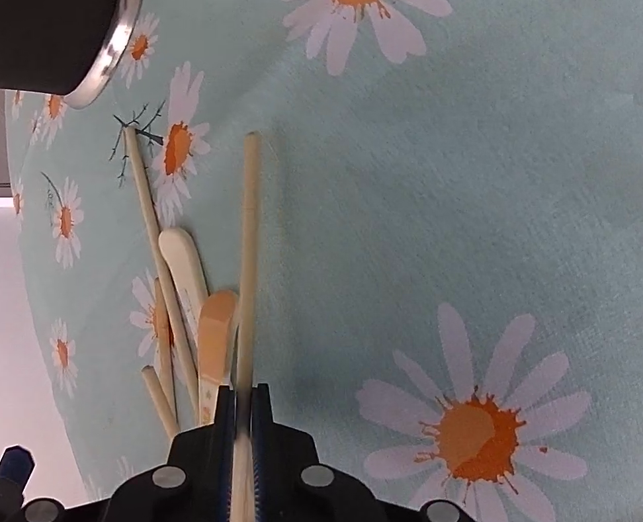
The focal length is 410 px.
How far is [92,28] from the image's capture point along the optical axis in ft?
0.556

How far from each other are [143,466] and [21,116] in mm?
361

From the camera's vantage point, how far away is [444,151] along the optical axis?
0.095 metres

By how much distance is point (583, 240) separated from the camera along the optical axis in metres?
0.077

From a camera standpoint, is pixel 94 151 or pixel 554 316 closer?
pixel 554 316

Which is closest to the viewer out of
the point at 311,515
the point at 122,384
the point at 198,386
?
the point at 311,515

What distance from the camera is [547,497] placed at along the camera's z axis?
78 millimetres

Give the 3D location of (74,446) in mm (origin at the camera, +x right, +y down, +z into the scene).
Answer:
(-191, 147, 253)

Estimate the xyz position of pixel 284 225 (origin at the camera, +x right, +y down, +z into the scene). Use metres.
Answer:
(-0.011, -0.011, 0.125)

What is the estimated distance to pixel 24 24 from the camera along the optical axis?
0.456 feet

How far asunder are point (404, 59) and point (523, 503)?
118mm

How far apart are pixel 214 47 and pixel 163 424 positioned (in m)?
0.163

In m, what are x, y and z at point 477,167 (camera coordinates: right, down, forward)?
(0.038, -0.022, 0.091)

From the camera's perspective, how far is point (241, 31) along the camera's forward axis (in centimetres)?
13.2

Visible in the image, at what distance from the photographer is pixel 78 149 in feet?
0.715

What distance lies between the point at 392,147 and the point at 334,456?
9.1 cm

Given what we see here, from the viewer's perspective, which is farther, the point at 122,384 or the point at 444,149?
the point at 122,384

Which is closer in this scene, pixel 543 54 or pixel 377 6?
pixel 543 54

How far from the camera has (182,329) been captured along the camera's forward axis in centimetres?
15.4

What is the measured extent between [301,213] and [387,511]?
8.4 centimetres

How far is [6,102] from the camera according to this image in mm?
366

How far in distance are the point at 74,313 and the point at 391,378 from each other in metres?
0.216

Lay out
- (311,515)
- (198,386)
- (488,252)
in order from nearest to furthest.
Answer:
(311,515) → (488,252) → (198,386)
